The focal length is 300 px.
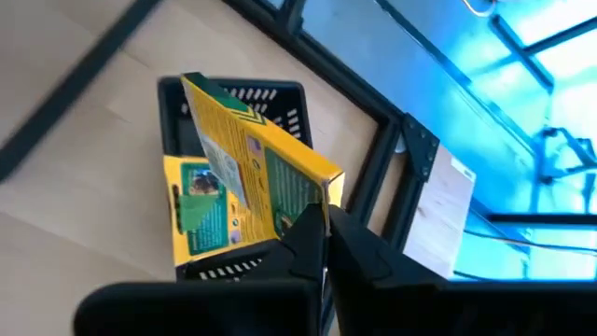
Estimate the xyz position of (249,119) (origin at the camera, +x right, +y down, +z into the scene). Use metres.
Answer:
(-0.019, -0.019, 0.122)

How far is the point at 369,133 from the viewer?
0.350 meters

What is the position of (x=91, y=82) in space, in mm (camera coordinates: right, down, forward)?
(-158, -65, 231)

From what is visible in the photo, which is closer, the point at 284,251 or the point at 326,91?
the point at 284,251

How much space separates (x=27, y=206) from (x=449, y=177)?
0.426 meters

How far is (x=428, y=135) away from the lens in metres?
0.359

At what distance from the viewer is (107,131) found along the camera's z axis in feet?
0.763

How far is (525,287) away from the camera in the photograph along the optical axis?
0.035 m

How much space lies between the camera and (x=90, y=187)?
8.76 inches

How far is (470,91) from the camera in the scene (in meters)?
1.799

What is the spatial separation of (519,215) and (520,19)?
1.462 meters

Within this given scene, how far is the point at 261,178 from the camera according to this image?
0.420 ft

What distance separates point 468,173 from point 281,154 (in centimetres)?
39.4

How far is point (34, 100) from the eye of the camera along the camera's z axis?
0.705 ft

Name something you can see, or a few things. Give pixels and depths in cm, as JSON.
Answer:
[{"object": "box", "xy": [256, 163], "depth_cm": 12.5}]

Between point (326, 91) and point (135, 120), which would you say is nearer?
point (135, 120)

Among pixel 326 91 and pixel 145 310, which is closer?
pixel 145 310

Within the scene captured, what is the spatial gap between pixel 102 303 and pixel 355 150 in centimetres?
31.7
